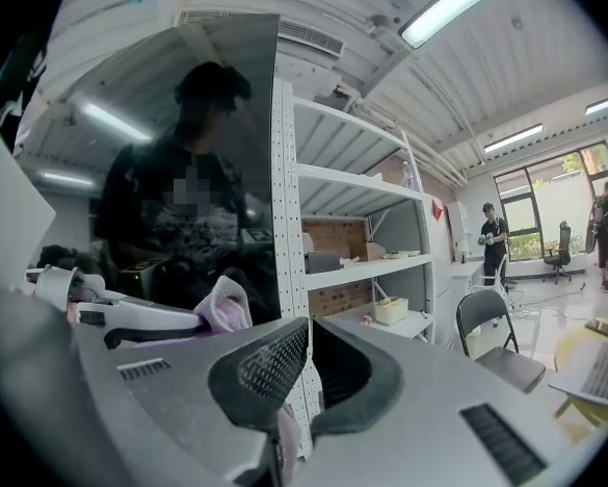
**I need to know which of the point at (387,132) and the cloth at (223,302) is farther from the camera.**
It's the point at (387,132).

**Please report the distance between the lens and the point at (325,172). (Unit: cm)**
69.0 centimeters, roughly.

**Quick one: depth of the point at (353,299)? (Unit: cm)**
Maybe 151.1 centimeters.

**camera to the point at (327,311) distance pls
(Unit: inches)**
About 55.5 inches.

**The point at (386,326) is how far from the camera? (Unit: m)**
It's 0.930 meters away.

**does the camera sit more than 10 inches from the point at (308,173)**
Yes

